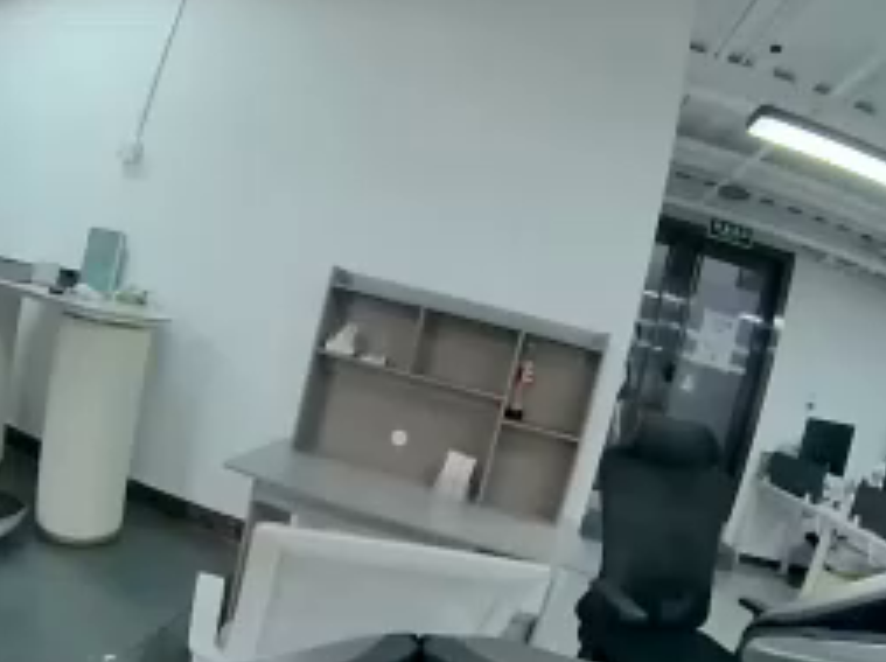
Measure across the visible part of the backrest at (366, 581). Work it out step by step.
Physical size: about 44.7 cm
Edge pixels: (244, 593), (540, 565)
Size in the image = sqrt((540 - 244)^2 + (593 - 565)^2) = 297 px
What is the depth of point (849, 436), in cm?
309.9
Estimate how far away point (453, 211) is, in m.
1.711
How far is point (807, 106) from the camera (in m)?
2.210
